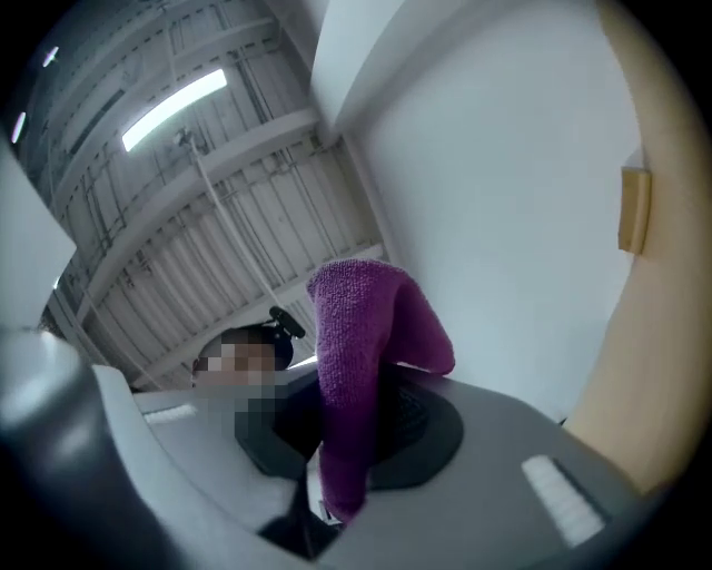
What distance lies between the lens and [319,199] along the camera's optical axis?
172.8 centimetres

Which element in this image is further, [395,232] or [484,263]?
[395,232]

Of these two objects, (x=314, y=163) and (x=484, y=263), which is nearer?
(x=484, y=263)

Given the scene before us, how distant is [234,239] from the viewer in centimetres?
156.4

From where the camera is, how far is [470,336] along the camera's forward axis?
1.341 m

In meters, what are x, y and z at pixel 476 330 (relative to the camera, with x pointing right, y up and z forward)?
(1.035, -0.431, 1.213)

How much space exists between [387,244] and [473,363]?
5.171ft

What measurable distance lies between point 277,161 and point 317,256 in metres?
1.122

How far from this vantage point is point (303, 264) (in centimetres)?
190.2

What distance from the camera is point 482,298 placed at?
3.362 feet

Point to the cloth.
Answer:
(362, 346)

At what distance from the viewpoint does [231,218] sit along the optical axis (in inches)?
58.60

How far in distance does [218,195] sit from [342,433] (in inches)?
83.44

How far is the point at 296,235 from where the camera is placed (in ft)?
5.826

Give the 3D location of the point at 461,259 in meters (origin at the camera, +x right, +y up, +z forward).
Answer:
(0.737, 0.132, 1.049)

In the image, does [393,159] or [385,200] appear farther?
[385,200]

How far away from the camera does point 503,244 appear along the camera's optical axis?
2.304 feet

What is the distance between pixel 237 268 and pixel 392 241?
1.733 meters
